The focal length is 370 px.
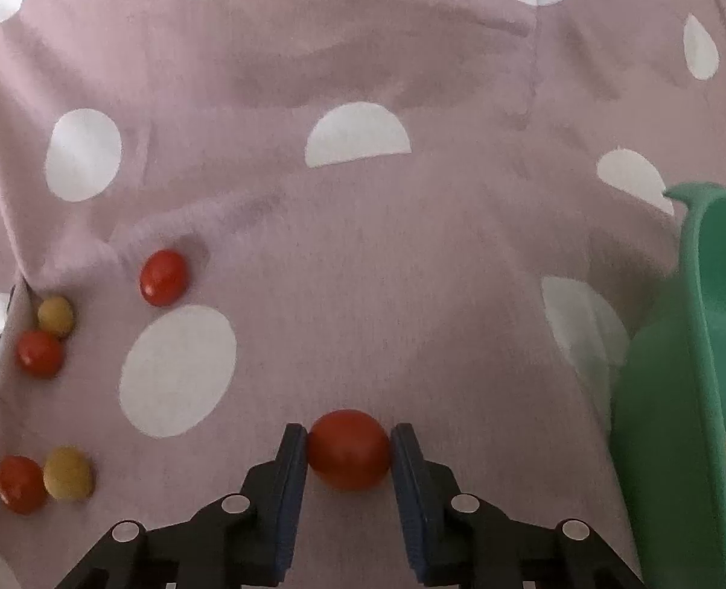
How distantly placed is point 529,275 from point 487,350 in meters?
0.034

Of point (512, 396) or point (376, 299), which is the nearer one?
point (512, 396)

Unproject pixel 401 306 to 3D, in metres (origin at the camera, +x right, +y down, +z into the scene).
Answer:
(0.016, 0.005, 0.157)

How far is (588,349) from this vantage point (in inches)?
4.83

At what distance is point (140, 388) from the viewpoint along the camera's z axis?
0.156m

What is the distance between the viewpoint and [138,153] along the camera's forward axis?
210 mm

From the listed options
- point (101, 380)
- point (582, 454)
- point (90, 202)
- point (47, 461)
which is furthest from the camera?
point (90, 202)

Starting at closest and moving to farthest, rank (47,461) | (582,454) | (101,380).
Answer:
(582,454), (47,461), (101,380)

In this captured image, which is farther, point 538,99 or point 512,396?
point 538,99

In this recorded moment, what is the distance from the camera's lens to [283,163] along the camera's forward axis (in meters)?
0.228

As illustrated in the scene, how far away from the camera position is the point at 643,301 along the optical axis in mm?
144

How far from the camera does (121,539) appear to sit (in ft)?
0.177

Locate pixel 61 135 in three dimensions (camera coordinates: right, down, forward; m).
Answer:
(-0.213, -0.125, 0.185)

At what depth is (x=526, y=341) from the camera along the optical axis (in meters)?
0.119

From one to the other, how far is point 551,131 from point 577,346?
0.183 m

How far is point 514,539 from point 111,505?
0.537 feet

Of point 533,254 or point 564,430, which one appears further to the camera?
point 533,254

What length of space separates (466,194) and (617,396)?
10.8cm

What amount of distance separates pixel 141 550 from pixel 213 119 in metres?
0.245

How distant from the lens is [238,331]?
0.554ft

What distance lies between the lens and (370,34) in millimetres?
188

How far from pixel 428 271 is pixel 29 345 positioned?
0.224 meters

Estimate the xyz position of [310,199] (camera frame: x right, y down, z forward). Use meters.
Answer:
(-0.026, -0.048, 0.184)
